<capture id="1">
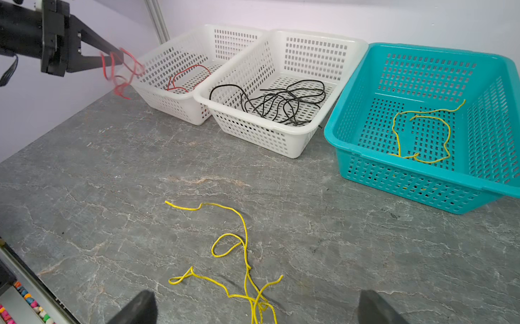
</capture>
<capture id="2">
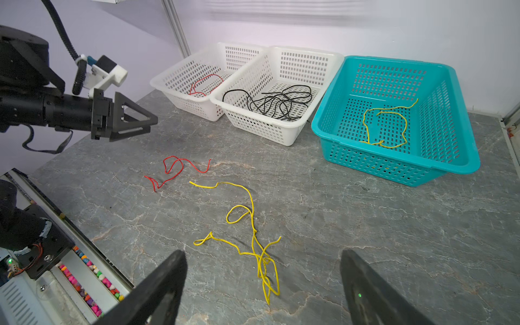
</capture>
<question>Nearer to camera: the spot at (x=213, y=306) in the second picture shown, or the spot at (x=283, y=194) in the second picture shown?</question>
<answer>the spot at (x=213, y=306) in the second picture shown</answer>
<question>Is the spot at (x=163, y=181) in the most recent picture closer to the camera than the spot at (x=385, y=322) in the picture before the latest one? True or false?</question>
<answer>false</answer>
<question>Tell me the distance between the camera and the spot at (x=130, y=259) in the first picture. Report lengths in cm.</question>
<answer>37.8 cm</answer>
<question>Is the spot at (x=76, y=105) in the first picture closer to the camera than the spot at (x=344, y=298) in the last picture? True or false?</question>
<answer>false</answer>
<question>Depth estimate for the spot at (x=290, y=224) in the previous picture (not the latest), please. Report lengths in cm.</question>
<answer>39.2 cm</answer>
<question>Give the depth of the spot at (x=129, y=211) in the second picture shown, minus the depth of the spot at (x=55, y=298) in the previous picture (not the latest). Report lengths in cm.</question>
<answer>6.0 cm</answer>
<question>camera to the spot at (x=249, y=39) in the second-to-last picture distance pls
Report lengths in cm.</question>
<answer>70.5 cm</answer>
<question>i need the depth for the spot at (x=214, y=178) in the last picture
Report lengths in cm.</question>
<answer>44.3 cm</answer>
